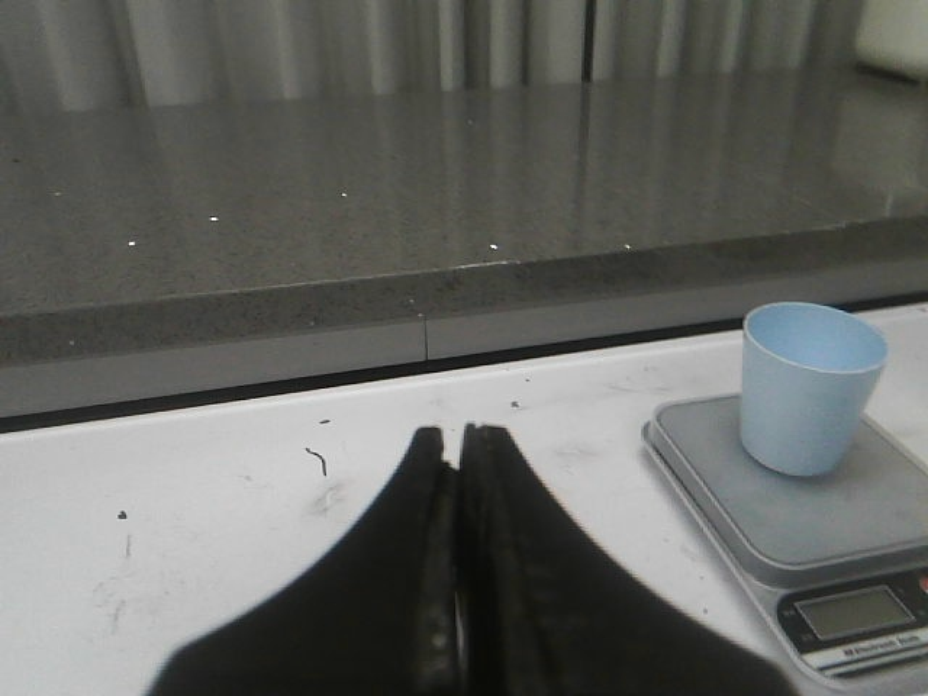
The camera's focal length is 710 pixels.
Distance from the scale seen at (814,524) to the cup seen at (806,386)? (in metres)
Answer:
0.077 metres
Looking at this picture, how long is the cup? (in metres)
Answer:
0.103 metres
